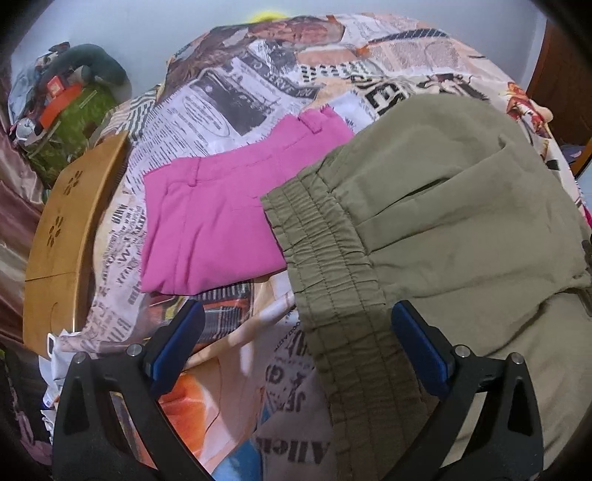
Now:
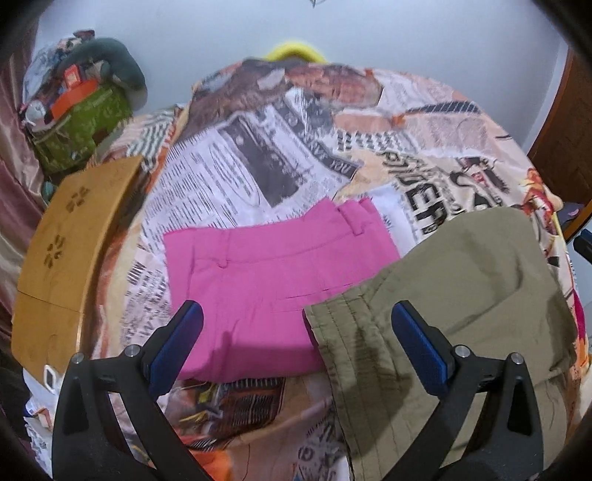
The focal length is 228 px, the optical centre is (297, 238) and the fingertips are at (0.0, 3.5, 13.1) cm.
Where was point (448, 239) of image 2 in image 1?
[404, 113]
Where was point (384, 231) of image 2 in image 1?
[345, 127]
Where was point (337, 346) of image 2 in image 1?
[293, 224]
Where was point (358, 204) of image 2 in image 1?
[319, 112]
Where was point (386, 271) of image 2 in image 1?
[340, 147]
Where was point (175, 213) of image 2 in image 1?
[154, 157]
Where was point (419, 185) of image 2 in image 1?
[378, 86]
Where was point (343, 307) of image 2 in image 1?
[297, 185]
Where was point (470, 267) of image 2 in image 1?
[434, 133]
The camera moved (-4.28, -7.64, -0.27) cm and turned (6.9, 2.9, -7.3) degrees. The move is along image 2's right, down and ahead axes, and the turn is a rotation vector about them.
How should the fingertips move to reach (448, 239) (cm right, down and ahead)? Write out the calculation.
Same point in image 1: (404, 113)
Lens distortion: too large to triangulate
Depth ≈ 17.5 cm
Right of the camera ≈ 13.8 cm
Down from the camera ≈ 0.1 cm
Offset = (right, down, depth) − fingertips = (13.8, 0.1, 17.5) − (0.0, 3.5, 13.1) = (13.8, -3.4, 4.4) cm
If I closed now, would that point be between the fingertips? no
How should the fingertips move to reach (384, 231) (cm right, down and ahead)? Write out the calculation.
Same point in image 1: (345, 127)
Lens distortion: too large to triangulate
Depth ≈ 23.6 cm
Right of the camera ≈ 9.5 cm
Down from the camera ≈ -0.8 cm
Offset = (right, down, depth) − fingertips = (9.5, -0.8, 23.6) − (0.0, 3.5, 13.1) = (9.5, -4.3, 10.5) cm
If I closed now, would that point be between the fingertips? no
